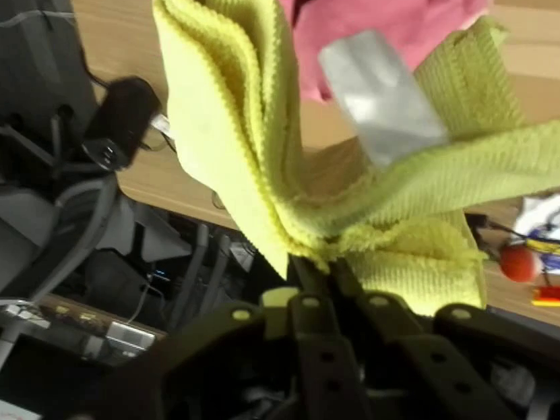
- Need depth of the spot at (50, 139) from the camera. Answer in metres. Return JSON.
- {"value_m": 2.664}
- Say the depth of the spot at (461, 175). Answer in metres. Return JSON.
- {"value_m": 0.152}
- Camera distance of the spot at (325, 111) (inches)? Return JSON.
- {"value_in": 22.8}
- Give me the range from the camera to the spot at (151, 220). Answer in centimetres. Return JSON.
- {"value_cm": 197.8}
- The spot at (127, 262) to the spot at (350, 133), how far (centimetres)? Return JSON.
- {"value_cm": 146.1}
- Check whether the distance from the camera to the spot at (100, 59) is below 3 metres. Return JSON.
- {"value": true}
